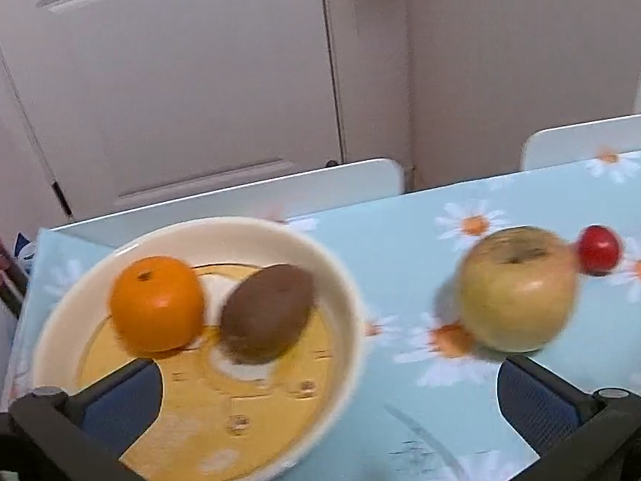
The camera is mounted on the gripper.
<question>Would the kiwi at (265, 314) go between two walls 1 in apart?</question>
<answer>No</answer>
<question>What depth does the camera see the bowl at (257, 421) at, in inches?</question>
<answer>11 in</answer>
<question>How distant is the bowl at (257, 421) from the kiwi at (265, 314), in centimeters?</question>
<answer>6 cm</answer>
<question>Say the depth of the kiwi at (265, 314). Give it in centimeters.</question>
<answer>30 cm</answer>
